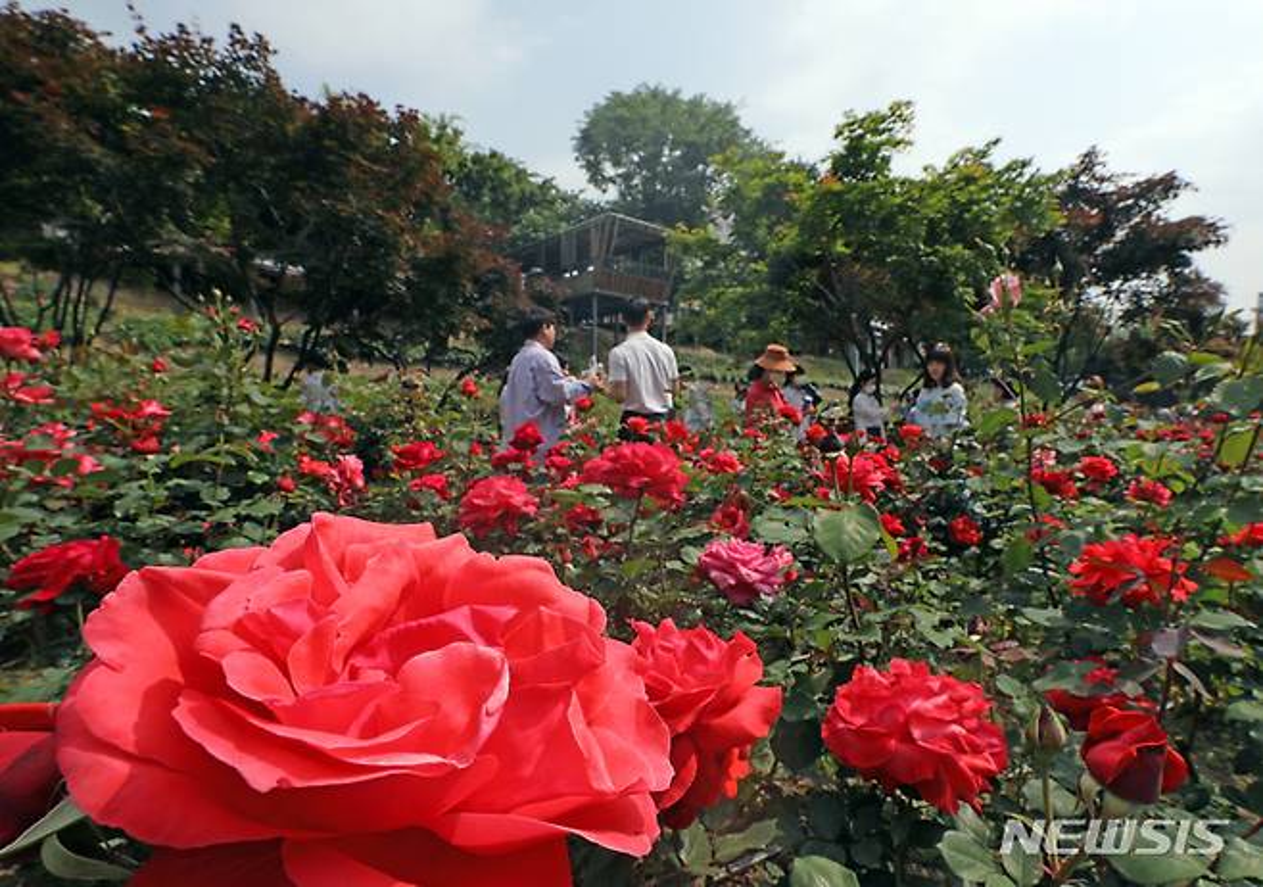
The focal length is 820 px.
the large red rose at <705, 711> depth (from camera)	0.466 m
